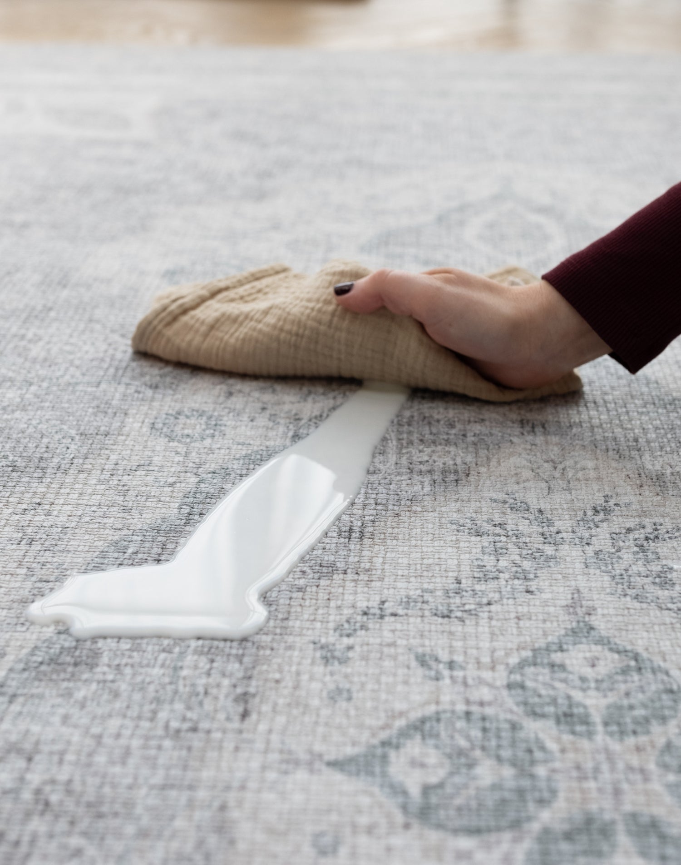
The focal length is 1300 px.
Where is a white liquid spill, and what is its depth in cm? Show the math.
Position in the image: (236, 539)
Edges: (75, 635), (407, 391)
Apparent span = √((407 − 75)² + (635 − 391)²) = 412 px
Physical span ≈ 20.5 cm
Distance from the camera = focal length × physical span ÷ apparent span = 1300 × 20.5 ÷ 412 = 64.7 cm
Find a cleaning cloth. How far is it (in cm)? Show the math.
Position in the image: (312, 332)
Edges: (150, 311), (578, 377)
Apparent span = √((578 − 150)² + (377 − 311)²) = 433 px
Physical span ≈ 25.6 cm
Distance from the camera = focal length × physical span ÷ apparent span = 1300 × 25.6 ÷ 433 = 76.9 cm
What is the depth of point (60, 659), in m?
0.59
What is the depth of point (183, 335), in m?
0.78
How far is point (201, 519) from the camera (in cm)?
66.4
